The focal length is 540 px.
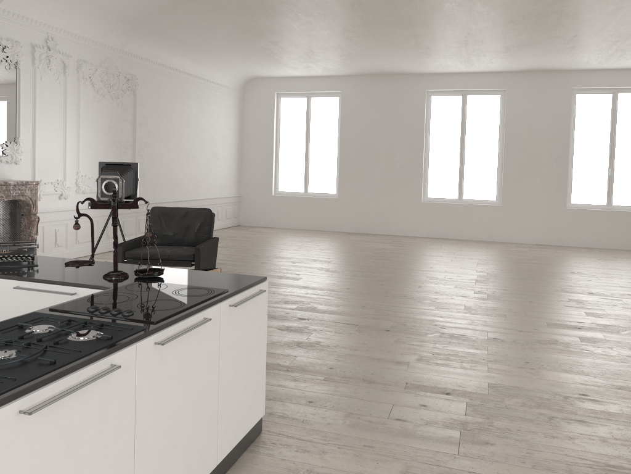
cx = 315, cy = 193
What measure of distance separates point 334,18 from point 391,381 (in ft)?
19.6

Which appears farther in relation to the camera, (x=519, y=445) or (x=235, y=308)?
(x=519, y=445)

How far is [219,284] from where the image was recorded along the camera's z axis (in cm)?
281

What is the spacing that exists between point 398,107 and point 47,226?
8134 millimetres

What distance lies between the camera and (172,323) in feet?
7.01

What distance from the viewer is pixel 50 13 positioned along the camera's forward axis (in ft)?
25.5

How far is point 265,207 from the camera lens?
14.1m

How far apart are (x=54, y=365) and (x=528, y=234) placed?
39.2 feet

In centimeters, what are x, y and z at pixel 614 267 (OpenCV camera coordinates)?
(507, 125, 923)

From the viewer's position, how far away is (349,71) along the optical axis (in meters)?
12.7

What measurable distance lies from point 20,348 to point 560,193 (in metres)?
12.0

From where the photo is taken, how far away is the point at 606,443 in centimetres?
308

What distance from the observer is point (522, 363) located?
434cm

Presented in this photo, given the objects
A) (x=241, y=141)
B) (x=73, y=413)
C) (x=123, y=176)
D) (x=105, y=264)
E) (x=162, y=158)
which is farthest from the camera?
(x=241, y=141)

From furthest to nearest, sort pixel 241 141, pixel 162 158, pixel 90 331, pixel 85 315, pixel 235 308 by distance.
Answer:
pixel 241 141 → pixel 162 158 → pixel 235 308 → pixel 85 315 → pixel 90 331

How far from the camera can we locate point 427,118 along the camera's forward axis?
1292cm

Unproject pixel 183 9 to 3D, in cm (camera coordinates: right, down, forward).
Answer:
(-196, -273, 810)

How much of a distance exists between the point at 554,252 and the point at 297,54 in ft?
21.2

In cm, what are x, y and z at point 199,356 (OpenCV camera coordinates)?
(-50, 70, 234)

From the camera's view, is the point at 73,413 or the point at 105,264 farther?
the point at 105,264

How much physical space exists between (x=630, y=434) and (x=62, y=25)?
8.38 m

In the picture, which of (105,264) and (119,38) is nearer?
(105,264)

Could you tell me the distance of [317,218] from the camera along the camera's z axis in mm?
13657
